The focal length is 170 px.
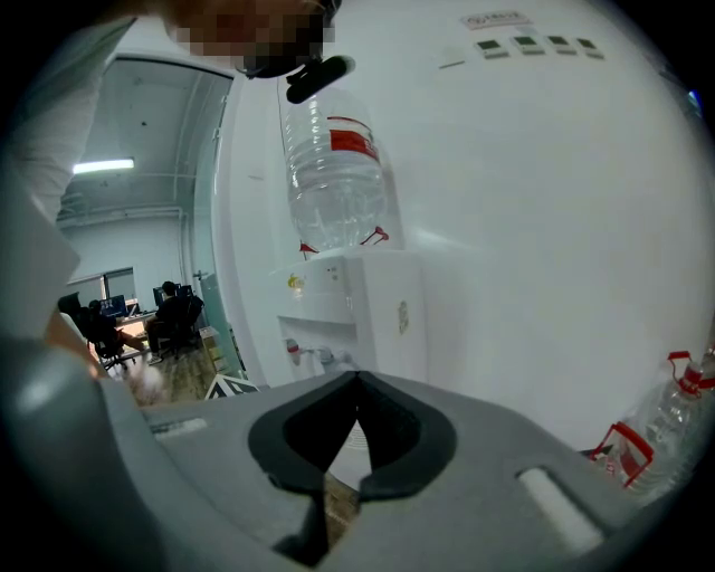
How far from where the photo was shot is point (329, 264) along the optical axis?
0.809ft

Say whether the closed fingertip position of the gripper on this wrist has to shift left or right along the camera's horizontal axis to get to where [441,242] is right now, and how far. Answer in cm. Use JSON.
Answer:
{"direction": "right", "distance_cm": 22.6}

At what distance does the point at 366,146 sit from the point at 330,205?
0.558 ft

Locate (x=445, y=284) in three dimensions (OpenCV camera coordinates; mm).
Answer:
(232, -5, 417)

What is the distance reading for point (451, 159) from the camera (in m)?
0.343

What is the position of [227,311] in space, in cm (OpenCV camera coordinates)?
(-62.1, 11.9, 68.0)

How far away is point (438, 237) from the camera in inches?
16.05

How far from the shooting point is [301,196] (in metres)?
0.322

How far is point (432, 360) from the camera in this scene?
18.09 inches

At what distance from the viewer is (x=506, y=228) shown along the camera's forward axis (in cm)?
30.9

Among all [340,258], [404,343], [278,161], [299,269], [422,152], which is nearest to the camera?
[340,258]

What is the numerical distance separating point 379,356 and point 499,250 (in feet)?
1.217

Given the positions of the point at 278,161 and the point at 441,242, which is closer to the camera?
the point at 441,242

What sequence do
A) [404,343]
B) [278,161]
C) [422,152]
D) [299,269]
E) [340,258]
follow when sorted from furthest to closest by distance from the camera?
[278,161], [422,152], [404,343], [299,269], [340,258]

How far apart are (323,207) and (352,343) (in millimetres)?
266

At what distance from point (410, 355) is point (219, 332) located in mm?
1253

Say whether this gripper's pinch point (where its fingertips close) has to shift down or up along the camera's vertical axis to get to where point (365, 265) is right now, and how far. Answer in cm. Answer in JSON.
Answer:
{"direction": "up", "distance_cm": 8.1}

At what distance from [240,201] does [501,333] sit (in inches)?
46.26

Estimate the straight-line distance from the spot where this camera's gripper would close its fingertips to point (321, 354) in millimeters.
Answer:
194

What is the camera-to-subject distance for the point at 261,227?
80.4cm

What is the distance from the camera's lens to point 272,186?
0.774 meters

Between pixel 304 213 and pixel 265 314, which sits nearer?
pixel 304 213

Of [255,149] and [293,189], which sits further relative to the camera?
[255,149]

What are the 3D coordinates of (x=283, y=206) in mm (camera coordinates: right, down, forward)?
(-363, -390, 735)

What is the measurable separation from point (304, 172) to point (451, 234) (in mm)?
377

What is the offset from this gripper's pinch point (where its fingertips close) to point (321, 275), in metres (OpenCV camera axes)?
(-0.050, -0.070, 0.153)

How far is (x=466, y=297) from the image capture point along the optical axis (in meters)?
0.390
